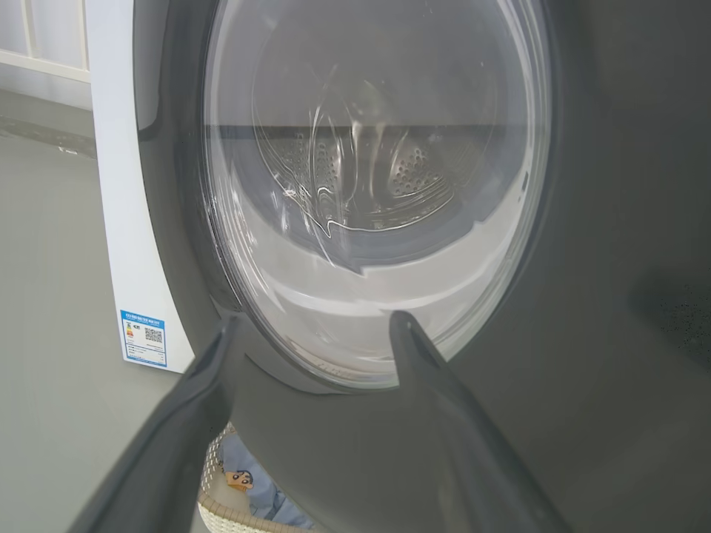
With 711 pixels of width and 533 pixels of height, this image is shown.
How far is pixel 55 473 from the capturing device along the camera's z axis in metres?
0.42

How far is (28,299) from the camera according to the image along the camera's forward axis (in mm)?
609

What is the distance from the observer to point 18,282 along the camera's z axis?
630 millimetres

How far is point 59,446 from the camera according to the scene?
45.0 cm

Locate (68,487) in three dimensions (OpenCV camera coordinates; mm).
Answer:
(-352, 273, 419)

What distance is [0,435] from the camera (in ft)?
1.42

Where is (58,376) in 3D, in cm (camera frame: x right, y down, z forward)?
(-45.0, 16.8, 51.9)

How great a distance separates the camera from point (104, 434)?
1.579ft

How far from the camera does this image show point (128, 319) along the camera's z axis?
50.7cm

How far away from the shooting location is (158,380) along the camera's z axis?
56.9 cm

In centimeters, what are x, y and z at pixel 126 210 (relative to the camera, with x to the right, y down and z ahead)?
(-27.2, -6.6, 41.3)

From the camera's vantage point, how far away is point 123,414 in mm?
511

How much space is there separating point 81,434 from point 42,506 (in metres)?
0.09

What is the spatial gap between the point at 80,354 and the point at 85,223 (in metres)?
0.39
